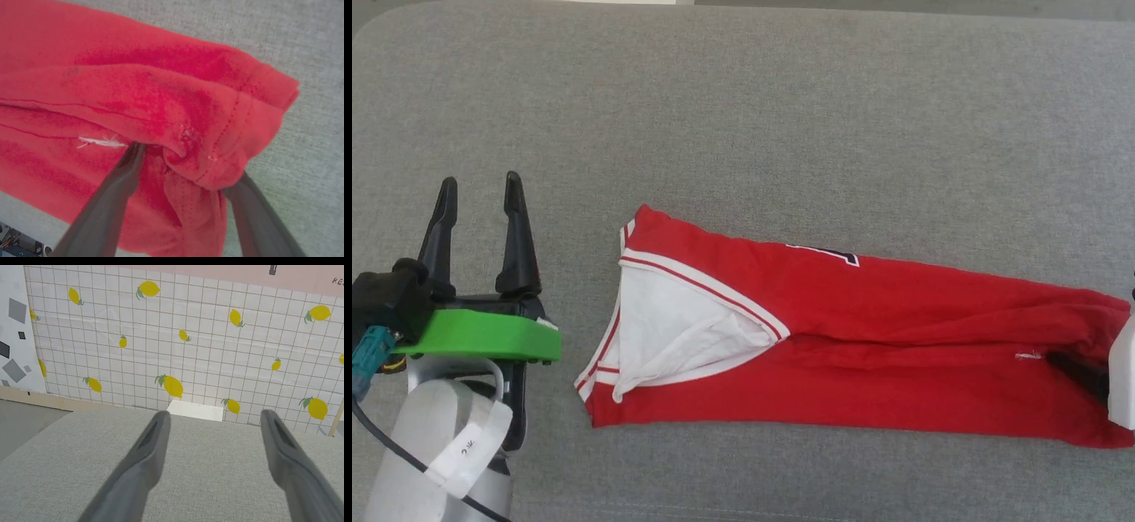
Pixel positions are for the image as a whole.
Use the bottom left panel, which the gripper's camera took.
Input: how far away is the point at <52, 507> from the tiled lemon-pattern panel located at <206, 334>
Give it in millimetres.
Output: About 722 millimetres.
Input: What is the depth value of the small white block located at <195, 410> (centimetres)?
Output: About 91.8 centimetres.
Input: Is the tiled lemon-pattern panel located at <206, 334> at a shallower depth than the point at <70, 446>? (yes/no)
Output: No.
